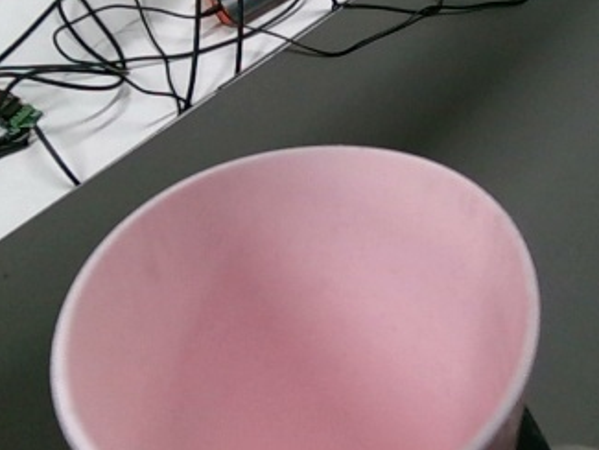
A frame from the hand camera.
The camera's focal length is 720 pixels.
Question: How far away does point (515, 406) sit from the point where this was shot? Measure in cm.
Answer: 10.0cm.

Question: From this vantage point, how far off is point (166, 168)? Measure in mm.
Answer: 680mm.

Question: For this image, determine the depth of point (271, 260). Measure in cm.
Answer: 14.9cm.

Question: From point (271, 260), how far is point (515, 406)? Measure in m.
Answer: 0.063m.

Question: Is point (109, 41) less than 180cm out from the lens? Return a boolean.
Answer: True

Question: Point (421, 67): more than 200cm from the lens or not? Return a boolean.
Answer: False

